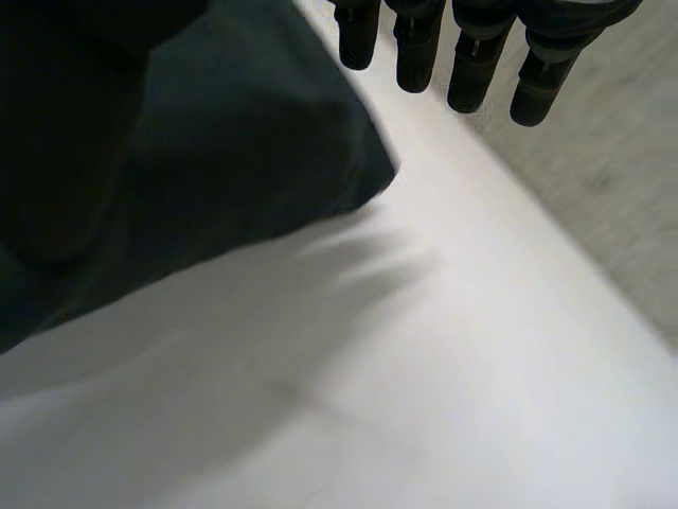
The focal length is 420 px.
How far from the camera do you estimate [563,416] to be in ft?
0.858

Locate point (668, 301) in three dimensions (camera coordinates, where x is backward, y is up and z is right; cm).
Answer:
(-49.7, -6.1, 40.1)

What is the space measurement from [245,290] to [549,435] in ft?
0.639

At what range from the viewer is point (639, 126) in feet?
1.594

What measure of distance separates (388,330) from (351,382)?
1.71 inches

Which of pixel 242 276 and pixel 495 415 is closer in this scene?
pixel 242 276

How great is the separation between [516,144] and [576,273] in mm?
203

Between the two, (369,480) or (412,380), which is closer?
(369,480)

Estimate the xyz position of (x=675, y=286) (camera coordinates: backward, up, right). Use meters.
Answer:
(-0.490, -0.042, 0.403)

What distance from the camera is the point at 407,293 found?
0.814ft

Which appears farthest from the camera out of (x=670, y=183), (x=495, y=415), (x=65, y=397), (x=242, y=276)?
(x=670, y=183)

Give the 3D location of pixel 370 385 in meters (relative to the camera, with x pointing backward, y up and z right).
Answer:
(-0.188, -0.061, 0.016)

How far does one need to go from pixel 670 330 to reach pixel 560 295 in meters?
0.229

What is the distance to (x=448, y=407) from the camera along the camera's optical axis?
207 mm

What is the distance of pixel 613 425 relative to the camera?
29.1 centimetres

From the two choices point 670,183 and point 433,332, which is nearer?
point 433,332

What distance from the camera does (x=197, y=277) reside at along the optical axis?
17.3cm

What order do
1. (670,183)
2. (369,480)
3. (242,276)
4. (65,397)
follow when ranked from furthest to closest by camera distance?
1. (670,183)
2. (242,276)
3. (369,480)
4. (65,397)

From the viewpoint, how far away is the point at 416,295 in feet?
0.828

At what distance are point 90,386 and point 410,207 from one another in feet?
0.810

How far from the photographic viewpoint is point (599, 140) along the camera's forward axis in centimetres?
51.3

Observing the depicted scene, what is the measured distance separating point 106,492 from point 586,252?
23.02 inches

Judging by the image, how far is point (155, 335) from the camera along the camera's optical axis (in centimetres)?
14.8
